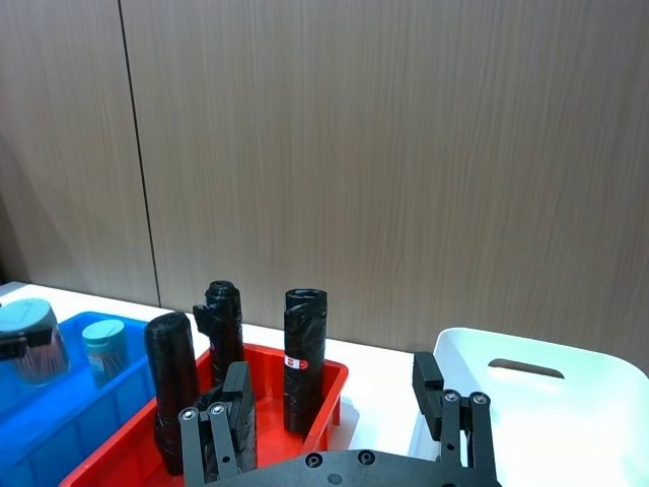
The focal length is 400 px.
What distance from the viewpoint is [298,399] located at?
1.427ft

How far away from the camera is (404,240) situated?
568 mm

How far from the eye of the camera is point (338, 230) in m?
0.594

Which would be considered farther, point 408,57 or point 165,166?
point 165,166

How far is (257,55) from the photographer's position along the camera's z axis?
0.550 metres

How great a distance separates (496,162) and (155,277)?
0.598 meters

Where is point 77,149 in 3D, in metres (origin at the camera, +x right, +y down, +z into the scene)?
(-0.427, -0.165, 0.691)

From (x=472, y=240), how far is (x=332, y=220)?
0.198 m

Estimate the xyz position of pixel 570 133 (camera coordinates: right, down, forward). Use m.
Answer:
(0.285, -0.127, 0.455)

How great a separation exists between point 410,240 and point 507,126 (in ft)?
0.625

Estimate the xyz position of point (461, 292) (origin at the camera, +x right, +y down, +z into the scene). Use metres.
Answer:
(0.198, 0.069, 0.567)

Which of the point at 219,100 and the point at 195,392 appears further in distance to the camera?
the point at 219,100

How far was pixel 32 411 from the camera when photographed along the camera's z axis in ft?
1.585

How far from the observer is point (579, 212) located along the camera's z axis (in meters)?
0.480

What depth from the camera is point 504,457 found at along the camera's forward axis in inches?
16.75

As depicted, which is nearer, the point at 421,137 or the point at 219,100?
the point at 421,137

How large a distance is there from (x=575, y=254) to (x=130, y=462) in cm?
54.9

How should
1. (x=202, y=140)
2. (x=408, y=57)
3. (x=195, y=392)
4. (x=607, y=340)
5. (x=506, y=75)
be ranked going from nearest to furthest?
(x=195, y=392)
(x=506, y=75)
(x=408, y=57)
(x=607, y=340)
(x=202, y=140)

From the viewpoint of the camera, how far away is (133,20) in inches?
22.99

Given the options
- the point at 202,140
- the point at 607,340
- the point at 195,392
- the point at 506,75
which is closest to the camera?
the point at 195,392

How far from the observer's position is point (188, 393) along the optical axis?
15.00 inches

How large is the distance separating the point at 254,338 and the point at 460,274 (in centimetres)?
34.1

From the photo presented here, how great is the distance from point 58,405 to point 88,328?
0.101m
